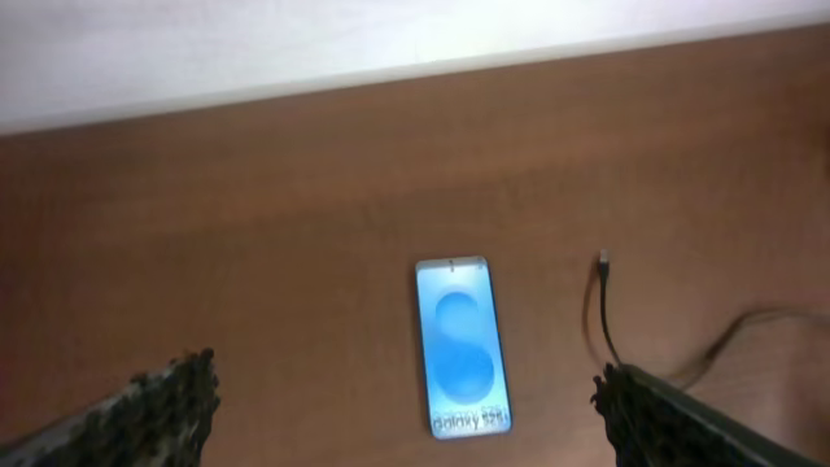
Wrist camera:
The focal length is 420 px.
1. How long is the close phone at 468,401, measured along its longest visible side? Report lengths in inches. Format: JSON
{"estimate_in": 6.4}
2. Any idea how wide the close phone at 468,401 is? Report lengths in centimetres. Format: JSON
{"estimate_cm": 7.4}
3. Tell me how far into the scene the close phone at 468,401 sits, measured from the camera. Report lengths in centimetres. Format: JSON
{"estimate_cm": 38.5}
